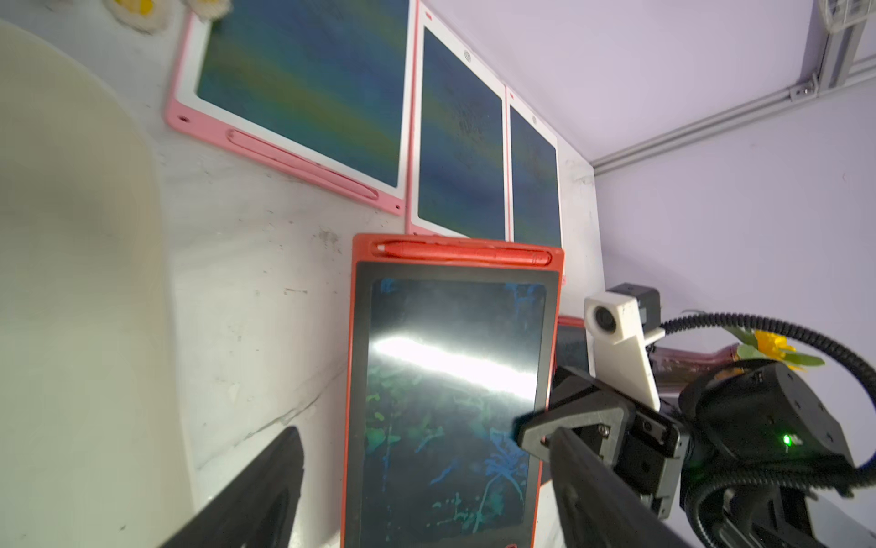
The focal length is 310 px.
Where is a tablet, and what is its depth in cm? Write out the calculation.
Pixel: (293, 81)
Opposite edges: (170, 93), (410, 107)
Span in the image = √((410 - 170)² + (107 - 93)²) = 240 px
Actual span ≈ 20.8 cm
Distance = focal length · actual span / span in the image = 310 · 20.8 / 240 = 26.9 cm
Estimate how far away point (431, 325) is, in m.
0.183
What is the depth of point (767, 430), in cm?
21.8
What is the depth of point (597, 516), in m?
0.073
